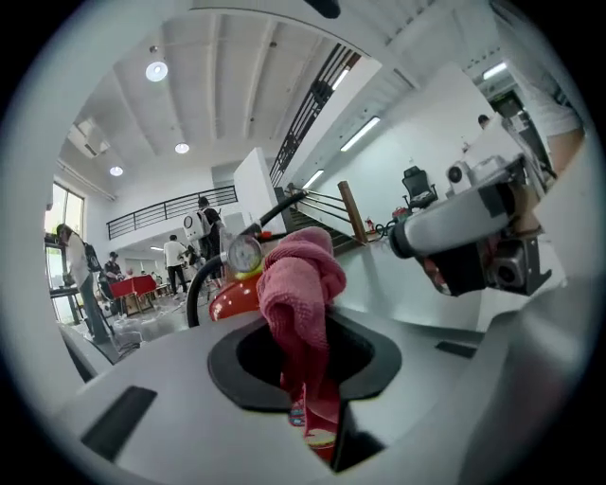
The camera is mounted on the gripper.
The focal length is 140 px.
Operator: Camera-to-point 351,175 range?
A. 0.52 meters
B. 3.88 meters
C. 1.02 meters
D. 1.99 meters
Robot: B
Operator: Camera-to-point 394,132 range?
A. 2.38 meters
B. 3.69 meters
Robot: A
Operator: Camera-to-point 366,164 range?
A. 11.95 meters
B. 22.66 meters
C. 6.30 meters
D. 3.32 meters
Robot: D
